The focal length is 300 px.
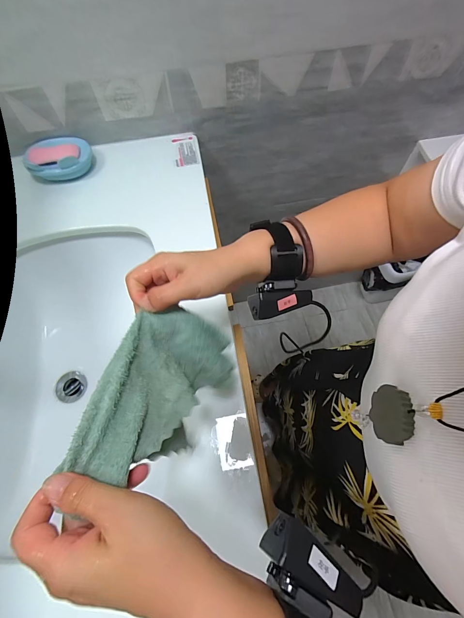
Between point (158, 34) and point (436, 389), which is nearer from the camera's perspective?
point (436, 389)

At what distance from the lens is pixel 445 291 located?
19.5cm

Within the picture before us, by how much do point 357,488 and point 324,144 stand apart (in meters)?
0.721

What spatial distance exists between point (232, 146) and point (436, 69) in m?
0.433

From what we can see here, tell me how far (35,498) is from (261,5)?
669mm

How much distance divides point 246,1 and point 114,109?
0.922ft

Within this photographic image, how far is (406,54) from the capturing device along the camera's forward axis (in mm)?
563

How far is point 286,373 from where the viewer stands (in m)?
0.803

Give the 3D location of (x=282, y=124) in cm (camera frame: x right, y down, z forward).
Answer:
(11.0, -40.6, 65.5)

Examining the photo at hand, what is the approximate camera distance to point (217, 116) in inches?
23.99

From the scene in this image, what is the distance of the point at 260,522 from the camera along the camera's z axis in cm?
33.7

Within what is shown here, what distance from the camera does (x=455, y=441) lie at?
0.552 ft

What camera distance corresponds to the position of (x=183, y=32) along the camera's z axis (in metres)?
0.470

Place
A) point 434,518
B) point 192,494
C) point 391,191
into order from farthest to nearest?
point 192,494, point 391,191, point 434,518

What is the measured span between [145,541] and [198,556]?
33mm

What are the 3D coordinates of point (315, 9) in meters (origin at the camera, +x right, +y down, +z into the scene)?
(0.138, -0.494, 0.492)

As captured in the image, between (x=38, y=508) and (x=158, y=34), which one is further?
(x=158, y=34)

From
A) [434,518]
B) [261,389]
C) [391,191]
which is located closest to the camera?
[434,518]

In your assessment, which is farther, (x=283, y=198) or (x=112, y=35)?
(x=283, y=198)

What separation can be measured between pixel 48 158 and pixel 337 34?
56.4 cm

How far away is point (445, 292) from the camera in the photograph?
7.68 inches

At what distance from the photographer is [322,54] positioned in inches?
21.35

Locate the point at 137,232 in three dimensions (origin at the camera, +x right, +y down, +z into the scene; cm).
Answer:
(-17.5, -14.2, 55.3)
